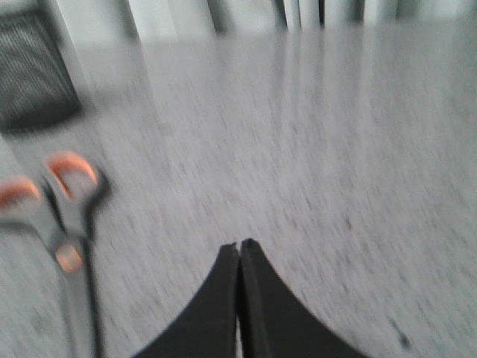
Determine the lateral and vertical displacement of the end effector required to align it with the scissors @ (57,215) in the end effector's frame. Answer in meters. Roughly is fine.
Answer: Left 0.12m, down 0.04m
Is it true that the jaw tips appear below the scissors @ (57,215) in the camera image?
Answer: Yes
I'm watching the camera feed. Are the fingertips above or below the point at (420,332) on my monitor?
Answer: Above
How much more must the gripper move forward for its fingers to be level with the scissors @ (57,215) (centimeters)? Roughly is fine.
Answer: 11cm
